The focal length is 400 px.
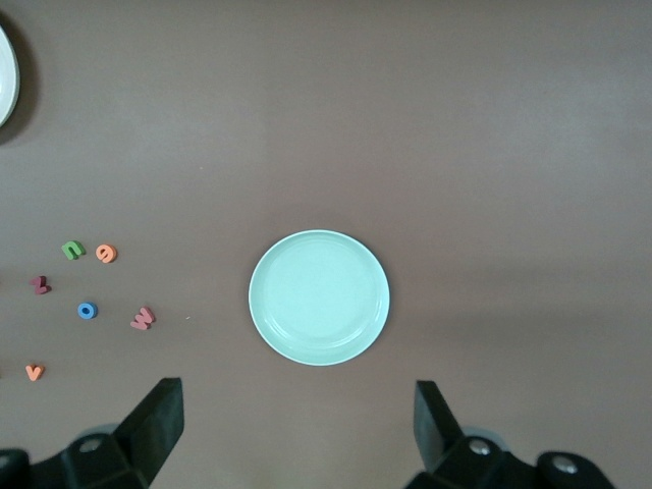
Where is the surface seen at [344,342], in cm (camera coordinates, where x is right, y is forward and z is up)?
(2.4, 57.8, -14.2)

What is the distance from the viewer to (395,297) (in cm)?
57.4

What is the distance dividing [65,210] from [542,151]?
68.3cm

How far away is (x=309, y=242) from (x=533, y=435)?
45.4 centimetres

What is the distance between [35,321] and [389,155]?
0.594 m

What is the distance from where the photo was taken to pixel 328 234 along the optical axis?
1.789ft

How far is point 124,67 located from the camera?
0.537 metres

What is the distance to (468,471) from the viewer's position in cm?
9.5

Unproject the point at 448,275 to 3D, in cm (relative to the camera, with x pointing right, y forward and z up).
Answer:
(17.3, 56.5, -4.2)

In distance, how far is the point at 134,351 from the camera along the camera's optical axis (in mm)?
606

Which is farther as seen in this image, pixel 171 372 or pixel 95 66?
pixel 171 372

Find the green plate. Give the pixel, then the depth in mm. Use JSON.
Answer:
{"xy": [320, 295], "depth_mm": 574}

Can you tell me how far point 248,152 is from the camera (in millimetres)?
549

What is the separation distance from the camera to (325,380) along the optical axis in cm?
60.0

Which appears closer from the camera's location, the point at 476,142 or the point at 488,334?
the point at 476,142

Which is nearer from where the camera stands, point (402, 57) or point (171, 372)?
point (402, 57)

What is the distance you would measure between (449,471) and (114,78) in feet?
2.037

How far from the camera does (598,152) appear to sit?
529 mm
